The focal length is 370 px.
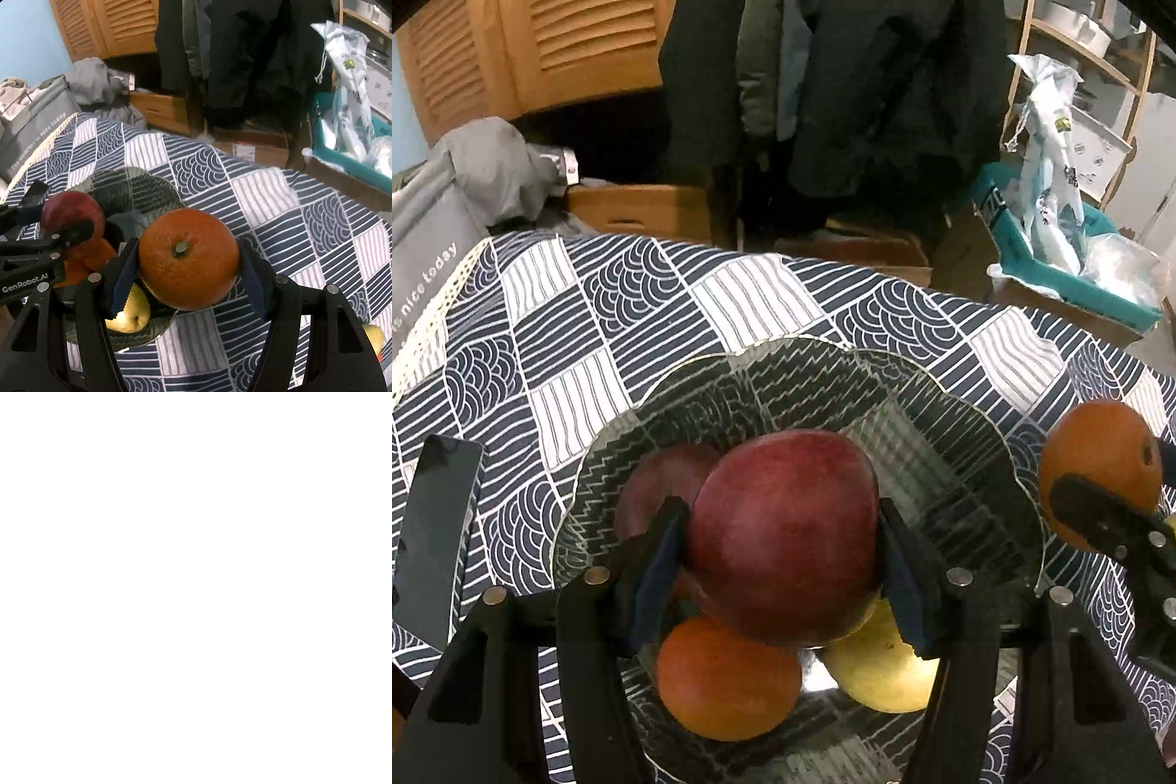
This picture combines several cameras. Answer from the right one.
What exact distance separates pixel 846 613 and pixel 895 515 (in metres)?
0.032

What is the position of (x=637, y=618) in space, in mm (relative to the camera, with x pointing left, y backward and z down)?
(31, -63, 47)

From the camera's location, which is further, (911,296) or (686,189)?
(686,189)

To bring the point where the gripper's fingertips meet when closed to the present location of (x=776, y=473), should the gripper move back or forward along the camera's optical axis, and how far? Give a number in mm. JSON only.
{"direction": "back", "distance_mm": 32}

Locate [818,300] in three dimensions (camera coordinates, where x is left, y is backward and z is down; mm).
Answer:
(-25, -258, -65)

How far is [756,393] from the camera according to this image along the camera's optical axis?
9.24 inches

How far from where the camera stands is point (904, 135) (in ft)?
1.367

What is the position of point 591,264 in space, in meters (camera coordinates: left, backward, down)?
(0.160, -0.267, -0.109)

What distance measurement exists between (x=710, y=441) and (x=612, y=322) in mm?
120

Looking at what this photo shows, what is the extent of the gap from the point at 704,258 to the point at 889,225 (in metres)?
0.532

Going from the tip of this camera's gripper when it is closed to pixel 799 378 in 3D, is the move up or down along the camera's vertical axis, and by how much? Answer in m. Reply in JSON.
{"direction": "up", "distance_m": 0.048}

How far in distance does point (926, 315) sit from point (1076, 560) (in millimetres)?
202

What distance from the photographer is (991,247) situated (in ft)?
1.384

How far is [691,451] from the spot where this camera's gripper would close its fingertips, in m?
0.056

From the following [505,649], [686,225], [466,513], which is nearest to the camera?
[505,649]

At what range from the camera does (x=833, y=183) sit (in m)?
0.413

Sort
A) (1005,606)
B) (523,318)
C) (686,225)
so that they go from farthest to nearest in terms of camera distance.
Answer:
(686,225)
(523,318)
(1005,606)

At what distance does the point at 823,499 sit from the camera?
0.094m

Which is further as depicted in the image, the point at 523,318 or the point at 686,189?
the point at 686,189

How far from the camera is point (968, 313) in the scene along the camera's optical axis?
247 mm

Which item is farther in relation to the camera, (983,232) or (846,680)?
(983,232)

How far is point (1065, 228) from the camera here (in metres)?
0.391

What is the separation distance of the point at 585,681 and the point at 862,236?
0.756 meters

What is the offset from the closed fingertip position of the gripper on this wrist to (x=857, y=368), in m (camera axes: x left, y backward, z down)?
(-0.048, -0.091, -0.054)

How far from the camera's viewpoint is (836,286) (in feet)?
0.868

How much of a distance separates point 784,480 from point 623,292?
0.748 feet

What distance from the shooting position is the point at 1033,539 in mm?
147
